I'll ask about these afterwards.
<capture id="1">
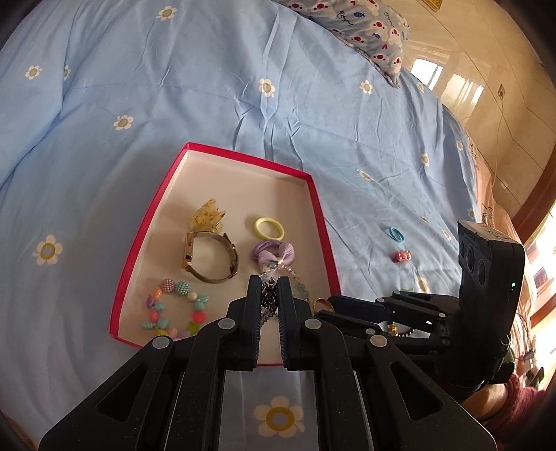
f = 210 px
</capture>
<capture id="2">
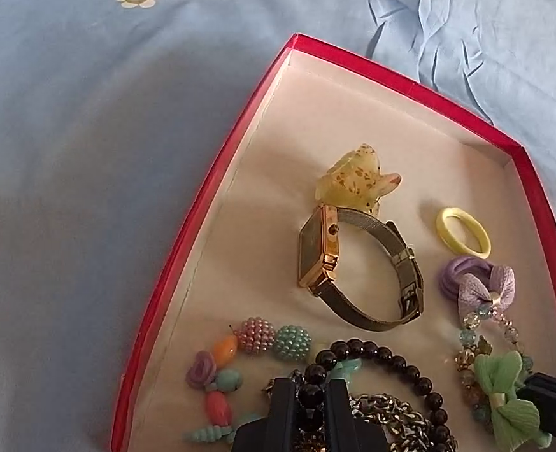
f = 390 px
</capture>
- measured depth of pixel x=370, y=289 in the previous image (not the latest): 26.6cm
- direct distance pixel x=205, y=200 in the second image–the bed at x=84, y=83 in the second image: 18.1cm
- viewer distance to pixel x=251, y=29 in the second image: 36.5cm
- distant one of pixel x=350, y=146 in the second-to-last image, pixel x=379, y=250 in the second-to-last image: pixel x=350, y=146 in the second-to-last image
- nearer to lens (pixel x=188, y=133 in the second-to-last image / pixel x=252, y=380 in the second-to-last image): pixel x=252, y=380 in the second-to-last image
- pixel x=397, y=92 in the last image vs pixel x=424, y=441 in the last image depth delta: 15.6cm
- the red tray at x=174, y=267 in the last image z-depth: 12.1cm
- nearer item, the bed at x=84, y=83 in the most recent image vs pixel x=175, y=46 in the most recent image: the bed at x=84, y=83 in the most recent image
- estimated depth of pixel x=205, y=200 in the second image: 14.5cm
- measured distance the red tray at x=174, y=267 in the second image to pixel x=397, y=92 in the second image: 23.4cm
